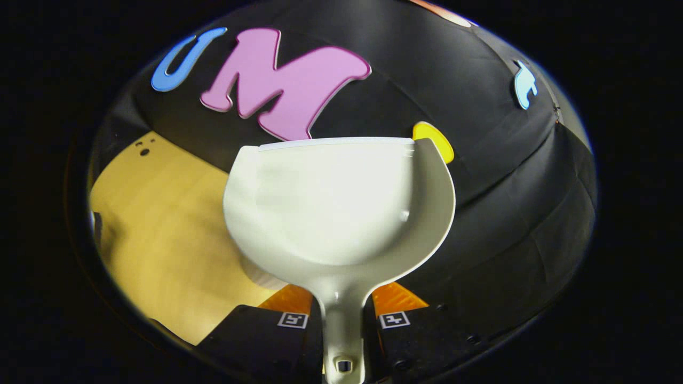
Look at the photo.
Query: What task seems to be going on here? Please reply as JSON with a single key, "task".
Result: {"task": "scooping or sweeping up colourful letter shapes with a dustpan"}
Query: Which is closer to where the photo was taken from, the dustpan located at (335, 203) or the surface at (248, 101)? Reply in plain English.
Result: The dustpan located at (335, 203).
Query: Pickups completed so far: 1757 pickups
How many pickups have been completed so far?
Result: So far, 1757 pickups have been completed.
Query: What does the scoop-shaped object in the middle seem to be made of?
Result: Smooth, hard plastic
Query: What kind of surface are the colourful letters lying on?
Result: They are lying on a dark, slightly wrinkled surface that looks like black fabric or sheeting.
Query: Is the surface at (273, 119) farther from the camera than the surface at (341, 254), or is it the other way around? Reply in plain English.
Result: The surface at (273, 119).
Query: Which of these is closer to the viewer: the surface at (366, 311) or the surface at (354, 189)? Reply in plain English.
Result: Should be the surface at (366, 311).
